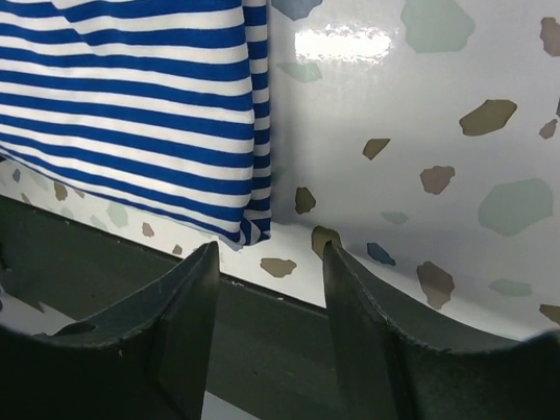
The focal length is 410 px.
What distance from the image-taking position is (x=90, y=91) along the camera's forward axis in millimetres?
156

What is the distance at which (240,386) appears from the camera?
9.73 inches

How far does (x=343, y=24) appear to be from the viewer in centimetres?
11.2

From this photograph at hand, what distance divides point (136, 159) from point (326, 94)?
0.08 m

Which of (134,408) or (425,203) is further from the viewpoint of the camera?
(425,203)

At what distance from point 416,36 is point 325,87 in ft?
0.10

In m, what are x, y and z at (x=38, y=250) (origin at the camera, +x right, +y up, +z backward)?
(-0.182, -0.031, -0.305)

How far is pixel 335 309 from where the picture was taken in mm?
122

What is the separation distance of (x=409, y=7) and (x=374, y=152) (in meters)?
0.04

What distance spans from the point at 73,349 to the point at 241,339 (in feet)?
0.61

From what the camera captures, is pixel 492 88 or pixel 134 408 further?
pixel 492 88

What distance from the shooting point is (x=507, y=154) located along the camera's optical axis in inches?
4.29

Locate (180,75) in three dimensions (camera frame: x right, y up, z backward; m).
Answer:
(-0.031, 0.043, -0.129)

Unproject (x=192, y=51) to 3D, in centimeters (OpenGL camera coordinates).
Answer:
(-2.6, 4.7, -12.1)

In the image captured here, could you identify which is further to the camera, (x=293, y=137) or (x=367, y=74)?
(x=293, y=137)

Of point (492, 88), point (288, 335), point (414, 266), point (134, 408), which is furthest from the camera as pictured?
point (288, 335)

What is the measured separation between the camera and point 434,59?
0.11 metres

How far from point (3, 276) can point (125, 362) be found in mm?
402

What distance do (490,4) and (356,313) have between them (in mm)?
77

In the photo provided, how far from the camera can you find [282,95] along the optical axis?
0.440 feet

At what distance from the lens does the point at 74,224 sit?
257mm

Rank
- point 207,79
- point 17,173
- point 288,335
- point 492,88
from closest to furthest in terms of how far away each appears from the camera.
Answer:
point 492,88
point 207,79
point 288,335
point 17,173

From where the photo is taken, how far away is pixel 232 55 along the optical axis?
0.378 ft
